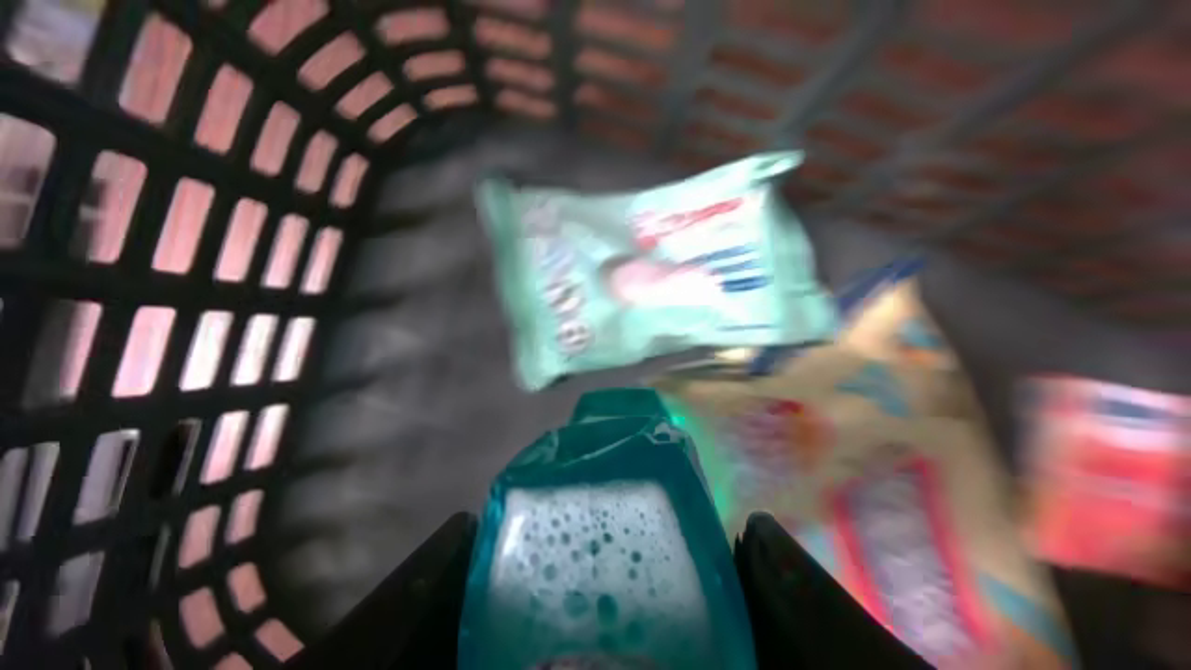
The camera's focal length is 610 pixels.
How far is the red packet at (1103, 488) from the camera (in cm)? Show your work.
True size ≈ 7.3 cm
Edges: (1103, 382), (1103, 572)
Size in the image = 572 - 382 = 190 px
Depth = focal length * true size / size in the image = 610 * 7.3 / 190 = 23.4 cm
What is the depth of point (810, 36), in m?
0.136
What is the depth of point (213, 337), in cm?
18.5
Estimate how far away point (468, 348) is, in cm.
25.2
